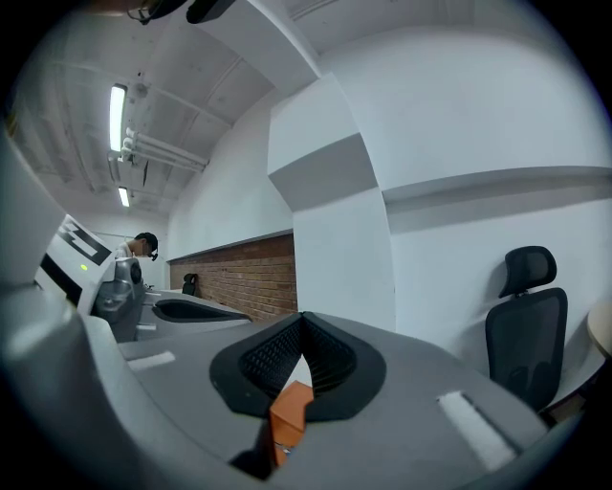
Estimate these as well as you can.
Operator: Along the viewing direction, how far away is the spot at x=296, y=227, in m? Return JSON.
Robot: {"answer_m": 0.684}
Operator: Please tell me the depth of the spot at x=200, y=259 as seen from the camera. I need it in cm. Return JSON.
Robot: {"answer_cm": 188.0}
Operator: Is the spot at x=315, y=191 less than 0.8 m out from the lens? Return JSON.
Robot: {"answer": true}
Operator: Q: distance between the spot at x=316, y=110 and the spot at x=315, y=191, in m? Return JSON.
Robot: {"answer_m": 0.361}
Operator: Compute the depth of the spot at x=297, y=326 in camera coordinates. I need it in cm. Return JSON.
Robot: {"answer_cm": 9.6}
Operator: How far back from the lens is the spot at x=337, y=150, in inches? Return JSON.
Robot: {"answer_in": 17.6}
